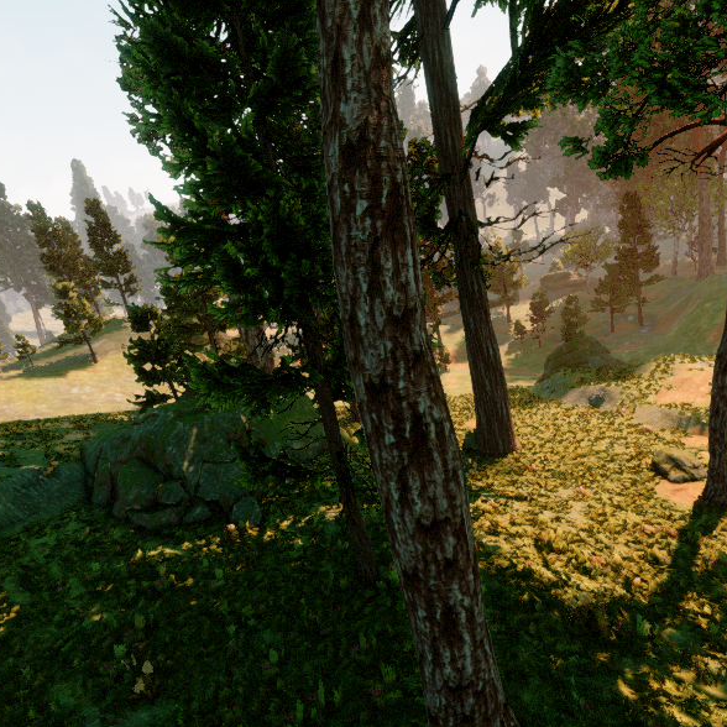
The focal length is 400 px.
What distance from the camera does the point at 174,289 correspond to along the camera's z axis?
31.5 m

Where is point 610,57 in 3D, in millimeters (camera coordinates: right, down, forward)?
(5669, -7041, 8950)

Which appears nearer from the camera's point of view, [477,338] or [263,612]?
[263,612]

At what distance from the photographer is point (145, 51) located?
5.42m

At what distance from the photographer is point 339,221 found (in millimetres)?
3527

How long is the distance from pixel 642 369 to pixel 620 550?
19.8 meters

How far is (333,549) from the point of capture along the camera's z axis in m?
11.2

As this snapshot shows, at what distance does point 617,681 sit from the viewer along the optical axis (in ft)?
21.5

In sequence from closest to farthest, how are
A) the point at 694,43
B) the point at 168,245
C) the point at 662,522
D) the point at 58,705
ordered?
the point at 168,245, the point at 58,705, the point at 694,43, the point at 662,522

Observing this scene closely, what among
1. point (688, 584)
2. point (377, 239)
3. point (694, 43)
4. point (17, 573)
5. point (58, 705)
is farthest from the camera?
point (17, 573)

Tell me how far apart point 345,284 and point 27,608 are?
450 inches

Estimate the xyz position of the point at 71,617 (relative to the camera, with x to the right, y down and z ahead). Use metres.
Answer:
(-6.61, 5.73, 9.05)

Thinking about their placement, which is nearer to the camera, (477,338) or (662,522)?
(662,522)

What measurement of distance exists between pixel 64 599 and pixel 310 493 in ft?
27.2

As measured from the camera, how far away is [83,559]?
1133 cm

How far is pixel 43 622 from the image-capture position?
8.92 meters

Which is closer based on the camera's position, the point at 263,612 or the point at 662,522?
the point at 263,612

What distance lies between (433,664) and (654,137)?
72.1 m

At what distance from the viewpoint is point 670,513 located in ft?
42.3

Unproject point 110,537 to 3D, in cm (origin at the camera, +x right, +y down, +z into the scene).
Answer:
(-799, 547, 1260)

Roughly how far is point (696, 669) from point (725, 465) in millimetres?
8593

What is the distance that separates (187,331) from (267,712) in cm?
3063

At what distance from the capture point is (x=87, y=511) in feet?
47.8
